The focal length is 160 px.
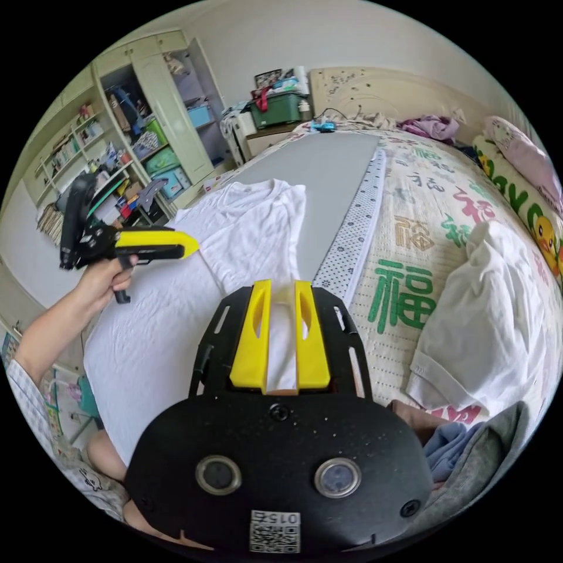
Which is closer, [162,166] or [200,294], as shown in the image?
[200,294]

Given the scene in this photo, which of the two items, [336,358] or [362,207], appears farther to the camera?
[362,207]

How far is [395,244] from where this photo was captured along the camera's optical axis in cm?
26.8

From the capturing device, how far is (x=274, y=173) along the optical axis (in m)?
0.553

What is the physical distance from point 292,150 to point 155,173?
2.321m

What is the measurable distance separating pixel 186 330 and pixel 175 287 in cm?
12.4

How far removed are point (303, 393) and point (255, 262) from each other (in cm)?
27.1

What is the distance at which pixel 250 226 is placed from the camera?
0.371 meters

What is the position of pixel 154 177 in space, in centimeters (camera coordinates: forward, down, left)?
(169.9, -157.5, 188.3)

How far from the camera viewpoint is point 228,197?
0.512m

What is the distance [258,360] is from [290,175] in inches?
24.31

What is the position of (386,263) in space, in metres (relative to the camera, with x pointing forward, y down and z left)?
(0.253, -0.036, -0.184)

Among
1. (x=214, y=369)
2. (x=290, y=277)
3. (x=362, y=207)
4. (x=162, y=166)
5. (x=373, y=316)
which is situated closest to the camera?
(x=214, y=369)

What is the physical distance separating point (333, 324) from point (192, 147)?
10.379 ft

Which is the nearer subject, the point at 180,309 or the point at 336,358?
the point at 336,358

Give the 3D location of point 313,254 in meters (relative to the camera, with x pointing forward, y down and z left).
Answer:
(0.293, -0.055, -0.059)

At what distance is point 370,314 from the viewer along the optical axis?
21.9 cm

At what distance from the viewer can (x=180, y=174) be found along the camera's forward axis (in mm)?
2018

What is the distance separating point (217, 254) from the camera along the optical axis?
13.76 inches

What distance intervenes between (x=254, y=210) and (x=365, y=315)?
1.166ft

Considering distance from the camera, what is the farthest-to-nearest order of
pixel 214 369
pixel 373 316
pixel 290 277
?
pixel 290 277 > pixel 373 316 > pixel 214 369

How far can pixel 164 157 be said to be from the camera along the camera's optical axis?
1.620 meters

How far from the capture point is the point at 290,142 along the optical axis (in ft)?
2.947
